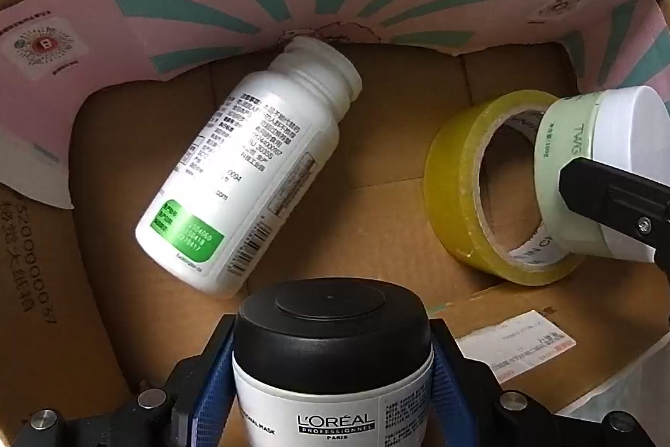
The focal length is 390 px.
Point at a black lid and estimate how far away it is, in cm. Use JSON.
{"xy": [331, 377], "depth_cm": 7.7}
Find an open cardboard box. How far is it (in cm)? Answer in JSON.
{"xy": [20, 296], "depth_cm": 10.3}
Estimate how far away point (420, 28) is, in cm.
16.1
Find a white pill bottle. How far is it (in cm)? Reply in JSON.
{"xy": [247, 182], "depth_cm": 13.3}
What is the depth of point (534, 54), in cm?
20.0
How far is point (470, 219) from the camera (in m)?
0.16
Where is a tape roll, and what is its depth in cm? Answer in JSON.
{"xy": [467, 194], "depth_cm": 15.9}
